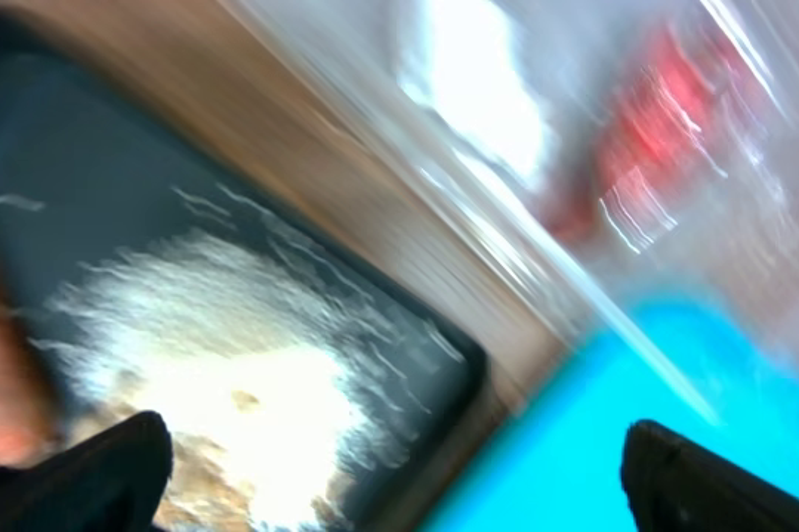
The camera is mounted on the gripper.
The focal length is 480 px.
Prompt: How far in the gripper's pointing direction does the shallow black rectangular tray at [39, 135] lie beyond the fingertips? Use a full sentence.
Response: Projected onto the approach axis, the distance from the fingertips to the shallow black rectangular tray comes to 0.147 m.

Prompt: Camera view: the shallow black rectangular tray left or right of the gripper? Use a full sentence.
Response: To bring the tool in line with the shallow black rectangular tray, nudge it left.

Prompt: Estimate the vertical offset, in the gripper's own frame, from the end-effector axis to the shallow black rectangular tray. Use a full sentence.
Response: Looking through the wrist camera, the vertical separation between the gripper's forward line and the shallow black rectangular tray is 0.031 m up.

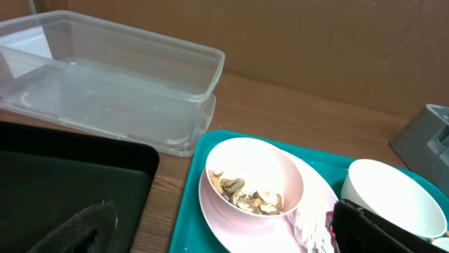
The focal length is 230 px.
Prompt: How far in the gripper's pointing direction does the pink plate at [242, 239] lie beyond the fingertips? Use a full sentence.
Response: Projected onto the approach axis, the distance from the fingertips to the pink plate comes to 0.095 m.

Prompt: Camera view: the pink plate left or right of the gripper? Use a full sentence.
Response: To bring the tool in line with the pink plate, nudge it right.

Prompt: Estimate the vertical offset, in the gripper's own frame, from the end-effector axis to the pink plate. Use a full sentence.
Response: Looking through the wrist camera, the vertical separation between the gripper's forward line and the pink plate is 0.143 m down.

